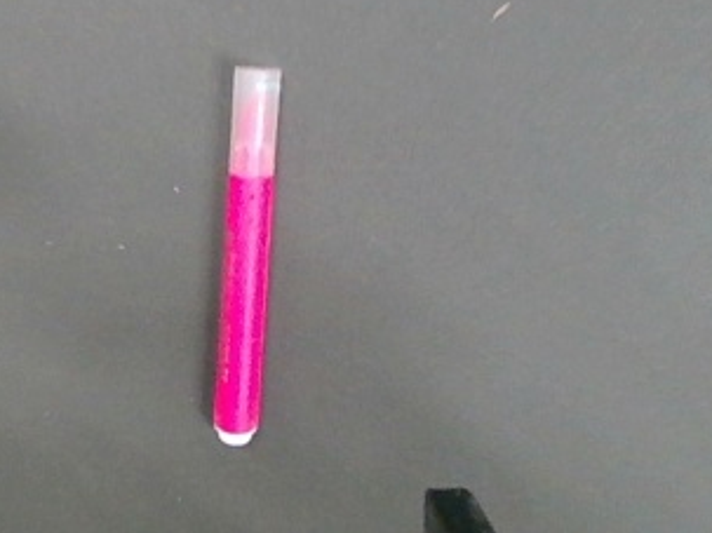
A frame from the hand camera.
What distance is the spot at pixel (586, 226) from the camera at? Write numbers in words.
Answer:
Three hundred twenty-nine millimetres.
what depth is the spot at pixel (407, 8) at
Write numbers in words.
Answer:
Three hundred one millimetres.
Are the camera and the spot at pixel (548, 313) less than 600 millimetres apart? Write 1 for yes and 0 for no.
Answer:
1
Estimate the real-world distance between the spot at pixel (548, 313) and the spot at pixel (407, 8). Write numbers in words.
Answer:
One hundred eighteen millimetres.
